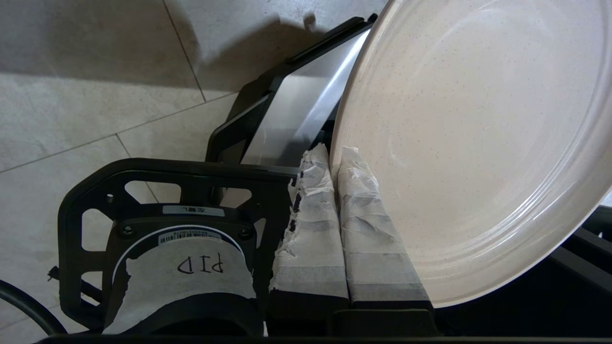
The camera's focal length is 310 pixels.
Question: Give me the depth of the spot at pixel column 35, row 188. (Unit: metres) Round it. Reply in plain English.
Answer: I'd say 0.59 m.

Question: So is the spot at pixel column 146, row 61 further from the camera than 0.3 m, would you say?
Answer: Yep

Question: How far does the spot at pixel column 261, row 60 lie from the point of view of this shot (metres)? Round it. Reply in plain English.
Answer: Close to 0.63 m.

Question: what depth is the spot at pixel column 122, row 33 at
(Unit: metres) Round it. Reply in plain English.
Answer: I'd say 0.53 m.

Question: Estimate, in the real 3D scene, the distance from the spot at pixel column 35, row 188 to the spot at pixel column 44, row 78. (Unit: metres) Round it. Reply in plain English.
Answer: 0.22 m or so.

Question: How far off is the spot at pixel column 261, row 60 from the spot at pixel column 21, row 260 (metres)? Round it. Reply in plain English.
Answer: Estimated: 0.65 m.

